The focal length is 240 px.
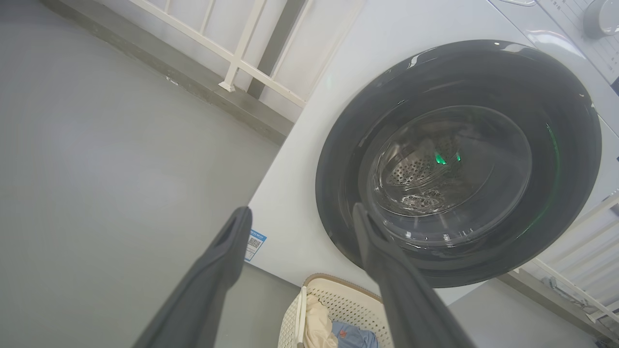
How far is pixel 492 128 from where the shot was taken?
400mm

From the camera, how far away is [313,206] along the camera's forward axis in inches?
19.72

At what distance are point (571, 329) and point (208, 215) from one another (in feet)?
8.387

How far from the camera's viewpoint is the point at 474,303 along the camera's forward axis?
116.8cm

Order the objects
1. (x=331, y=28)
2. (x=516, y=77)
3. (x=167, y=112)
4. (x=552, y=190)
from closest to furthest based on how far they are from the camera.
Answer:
(x=516, y=77)
(x=552, y=190)
(x=167, y=112)
(x=331, y=28)

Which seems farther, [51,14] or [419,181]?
[51,14]

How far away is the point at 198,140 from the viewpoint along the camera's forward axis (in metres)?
0.925

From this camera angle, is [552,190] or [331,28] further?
[331,28]

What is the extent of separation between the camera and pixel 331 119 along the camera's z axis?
0.404 m

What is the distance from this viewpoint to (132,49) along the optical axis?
3.568 feet

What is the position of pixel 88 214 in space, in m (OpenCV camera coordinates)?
(-0.486, 0.059, 0.507)

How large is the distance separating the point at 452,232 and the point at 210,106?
1174 mm

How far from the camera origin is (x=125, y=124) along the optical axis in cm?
77.3

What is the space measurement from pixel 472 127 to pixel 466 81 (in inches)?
3.97

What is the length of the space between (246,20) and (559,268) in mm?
2523

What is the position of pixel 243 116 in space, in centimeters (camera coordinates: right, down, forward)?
(-33.3, -36.0, 119.8)

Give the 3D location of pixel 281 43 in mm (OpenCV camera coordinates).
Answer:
(-141, -722, 1178)

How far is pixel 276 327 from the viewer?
55.3 cm

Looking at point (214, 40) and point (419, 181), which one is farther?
point (214, 40)

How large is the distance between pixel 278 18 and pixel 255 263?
1134 mm

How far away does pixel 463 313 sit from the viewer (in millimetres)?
1045

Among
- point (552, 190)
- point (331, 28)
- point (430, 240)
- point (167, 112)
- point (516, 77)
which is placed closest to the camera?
point (516, 77)

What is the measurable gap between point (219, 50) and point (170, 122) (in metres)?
0.505
